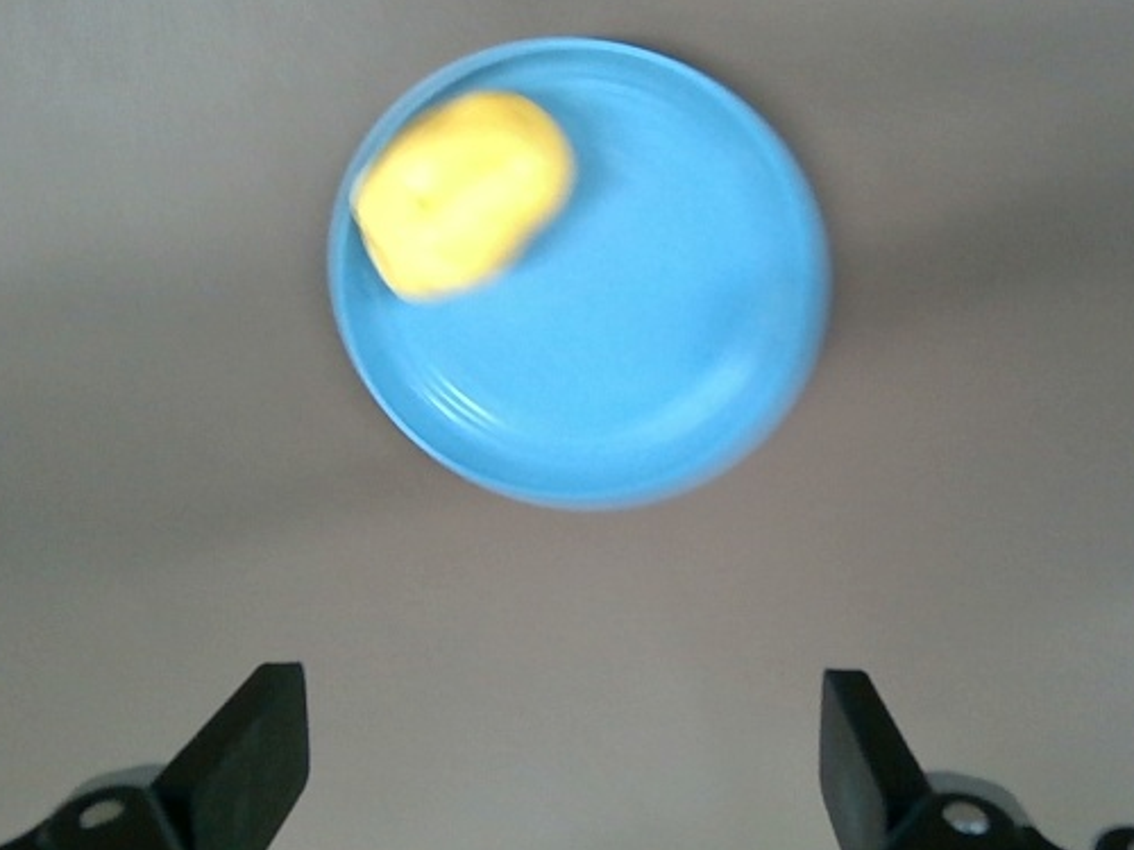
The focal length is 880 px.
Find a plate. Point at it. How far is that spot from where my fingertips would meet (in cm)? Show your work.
Where the fingertips would meet: pixel (571, 690), depth ≈ 16.4 cm
Plate: pixel (606, 377), depth ≈ 39.4 cm
Ahead = object depth - fingertip depth = 39.4 - 16.4 = 23.0 cm
Right of the fingertips ≈ 0.1 cm
Down from the fingertips ≈ -5.7 cm
Distance = √(ahead² + right² + down²) = √(23.0² + 0.1² + (-5.7)²) = 23.7 cm
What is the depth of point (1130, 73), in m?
0.347
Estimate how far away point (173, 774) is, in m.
0.115
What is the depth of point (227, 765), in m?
0.120
